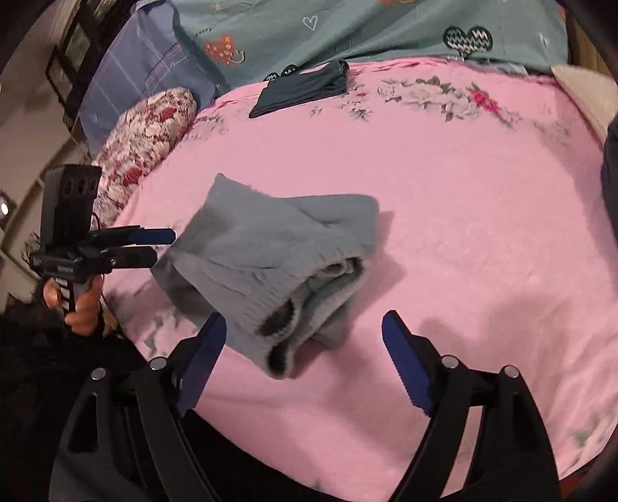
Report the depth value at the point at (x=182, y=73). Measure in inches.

24.8 in

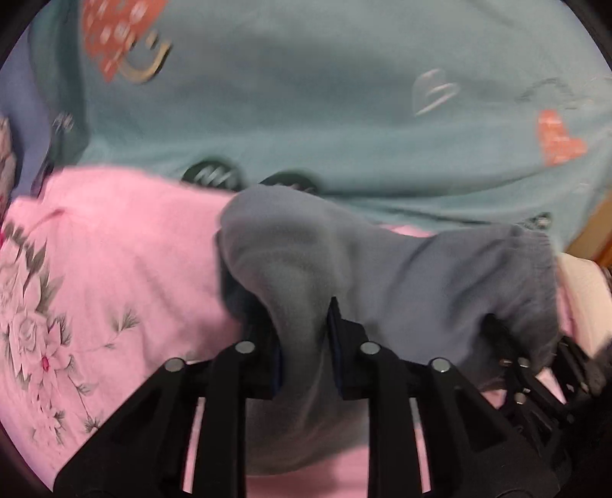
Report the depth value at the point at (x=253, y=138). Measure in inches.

8.2 in

